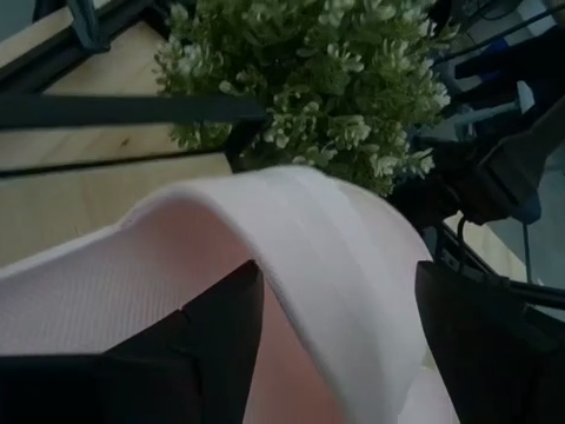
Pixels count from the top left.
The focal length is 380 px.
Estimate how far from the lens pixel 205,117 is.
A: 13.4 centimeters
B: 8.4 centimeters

A

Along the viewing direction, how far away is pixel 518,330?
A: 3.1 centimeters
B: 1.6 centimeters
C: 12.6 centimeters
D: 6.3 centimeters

D

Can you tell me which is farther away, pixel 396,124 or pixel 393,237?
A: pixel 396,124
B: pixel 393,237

A

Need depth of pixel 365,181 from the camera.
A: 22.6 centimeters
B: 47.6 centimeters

A

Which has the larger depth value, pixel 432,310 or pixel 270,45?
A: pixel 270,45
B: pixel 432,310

A

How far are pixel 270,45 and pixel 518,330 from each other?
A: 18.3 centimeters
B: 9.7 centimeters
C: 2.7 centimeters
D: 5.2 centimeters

A

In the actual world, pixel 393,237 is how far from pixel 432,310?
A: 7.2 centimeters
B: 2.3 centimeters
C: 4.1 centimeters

A

